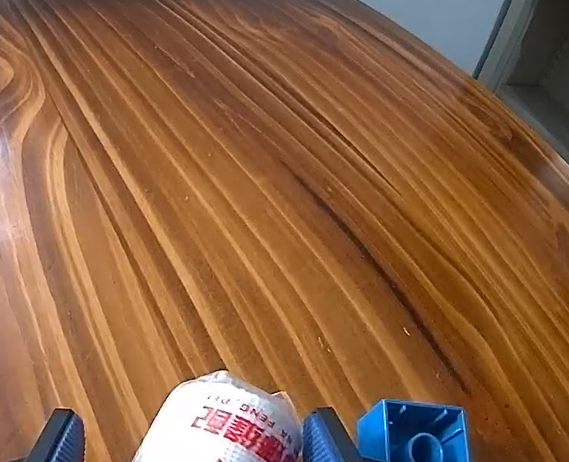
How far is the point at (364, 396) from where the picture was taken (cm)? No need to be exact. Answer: 16 centimetres or so.
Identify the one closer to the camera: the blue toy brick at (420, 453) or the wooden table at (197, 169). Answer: the blue toy brick
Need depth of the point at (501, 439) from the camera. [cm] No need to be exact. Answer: About 16 centimetres.
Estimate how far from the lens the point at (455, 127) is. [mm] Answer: Somewhere near 337 millimetres.
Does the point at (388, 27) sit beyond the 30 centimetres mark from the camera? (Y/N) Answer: Y
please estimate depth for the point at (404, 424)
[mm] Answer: Estimated at 135 millimetres.
